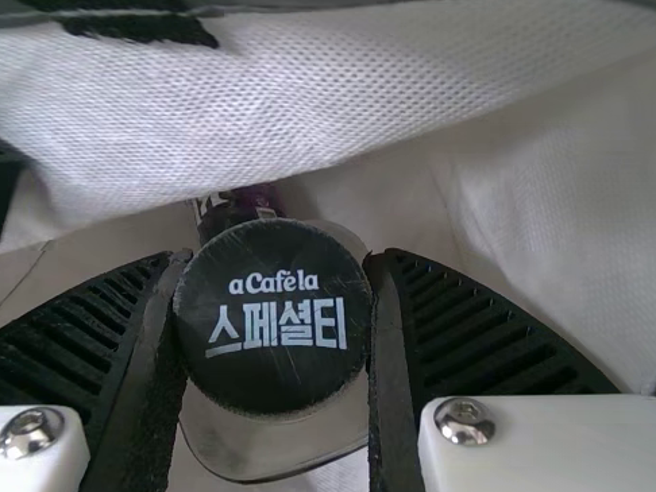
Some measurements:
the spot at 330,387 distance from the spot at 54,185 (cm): 8
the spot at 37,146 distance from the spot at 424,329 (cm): 9
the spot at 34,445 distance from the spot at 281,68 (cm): 7
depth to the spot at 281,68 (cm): 9
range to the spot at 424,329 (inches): 4
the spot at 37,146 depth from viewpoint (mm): 114
